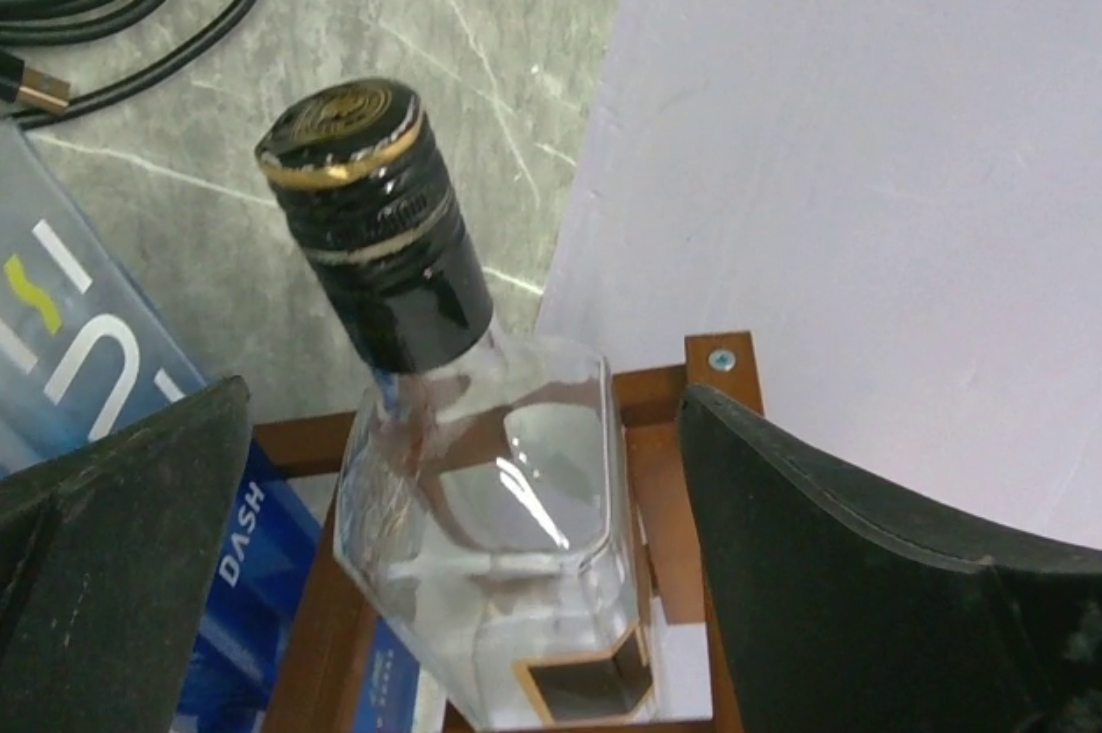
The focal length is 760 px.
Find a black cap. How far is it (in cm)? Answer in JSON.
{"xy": [351, 163], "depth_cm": 11.4}
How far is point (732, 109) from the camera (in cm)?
32.5
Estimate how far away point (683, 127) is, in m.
0.343
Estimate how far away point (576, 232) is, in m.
0.390
